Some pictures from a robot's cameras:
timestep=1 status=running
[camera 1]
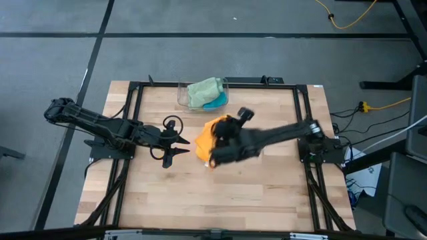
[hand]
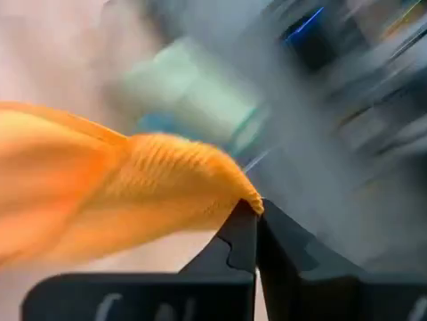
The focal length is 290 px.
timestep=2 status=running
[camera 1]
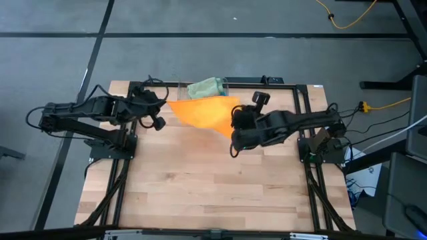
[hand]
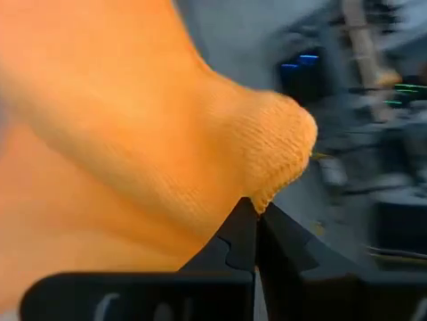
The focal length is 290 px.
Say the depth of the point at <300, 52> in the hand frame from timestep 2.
Around 2.9m.
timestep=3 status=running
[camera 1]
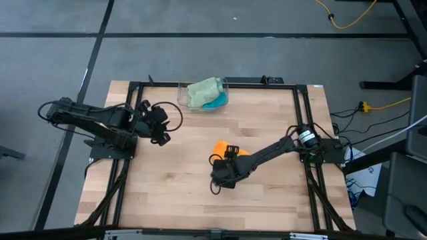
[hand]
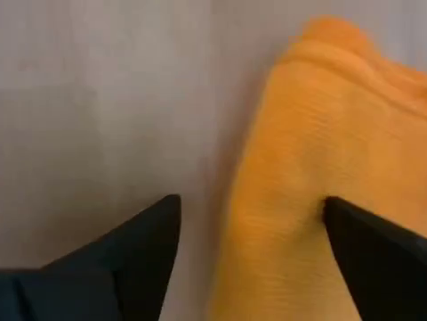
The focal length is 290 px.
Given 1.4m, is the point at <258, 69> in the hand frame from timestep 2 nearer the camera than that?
nope
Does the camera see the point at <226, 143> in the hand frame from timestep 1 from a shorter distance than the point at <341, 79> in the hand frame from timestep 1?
yep
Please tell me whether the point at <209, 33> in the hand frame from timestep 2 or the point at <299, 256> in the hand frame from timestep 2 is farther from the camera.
The point at <209, 33> in the hand frame from timestep 2 is more distant.
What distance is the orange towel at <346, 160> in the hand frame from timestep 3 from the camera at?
0.1m from the camera.
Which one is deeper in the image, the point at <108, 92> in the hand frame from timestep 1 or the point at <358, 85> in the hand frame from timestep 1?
The point at <358, 85> in the hand frame from timestep 1 sits farther back.
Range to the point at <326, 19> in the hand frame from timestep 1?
It's 2.7m away.
